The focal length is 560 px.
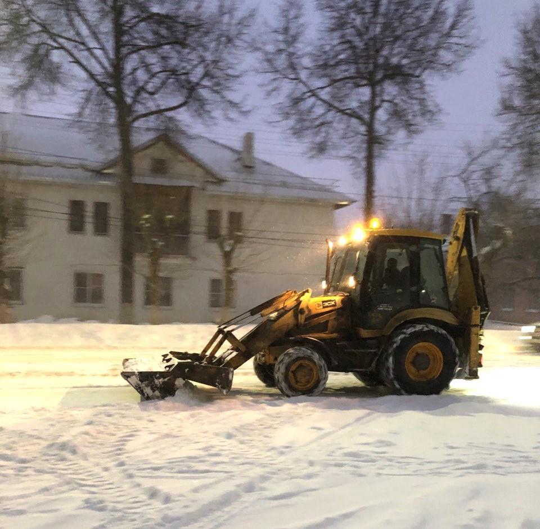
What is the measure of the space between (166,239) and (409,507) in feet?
67.6

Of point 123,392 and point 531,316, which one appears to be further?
point 531,316

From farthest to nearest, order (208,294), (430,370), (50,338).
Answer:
(208,294) > (50,338) > (430,370)

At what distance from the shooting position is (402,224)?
3055 cm

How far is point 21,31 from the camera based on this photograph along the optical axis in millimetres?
19781

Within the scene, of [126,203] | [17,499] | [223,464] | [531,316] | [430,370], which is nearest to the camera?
[17,499]

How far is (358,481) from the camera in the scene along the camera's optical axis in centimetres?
449

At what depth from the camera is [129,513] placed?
12.9 ft

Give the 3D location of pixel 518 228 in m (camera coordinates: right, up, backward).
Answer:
(11.74, 1.70, -26.39)

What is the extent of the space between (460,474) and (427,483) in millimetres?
457

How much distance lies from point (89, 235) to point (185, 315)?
20.1 ft

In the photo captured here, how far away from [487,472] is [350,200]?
84.9 ft

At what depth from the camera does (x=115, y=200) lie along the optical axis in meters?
26.9

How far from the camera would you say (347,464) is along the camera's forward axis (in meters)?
4.98

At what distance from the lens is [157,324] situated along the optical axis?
18.0 metres

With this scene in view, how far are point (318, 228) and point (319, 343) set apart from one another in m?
22.5

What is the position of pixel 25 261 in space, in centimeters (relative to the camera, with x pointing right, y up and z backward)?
(-1141, 16, -2612)

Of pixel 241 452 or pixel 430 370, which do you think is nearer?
pixel 241 452

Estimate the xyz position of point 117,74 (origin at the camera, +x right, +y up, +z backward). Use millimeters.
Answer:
(-5604, 6977, -20531)

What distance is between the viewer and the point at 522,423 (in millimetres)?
6234

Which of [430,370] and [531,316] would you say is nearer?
[430,370]

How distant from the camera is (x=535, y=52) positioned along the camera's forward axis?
22125 mm

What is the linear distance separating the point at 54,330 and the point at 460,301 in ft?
35.5
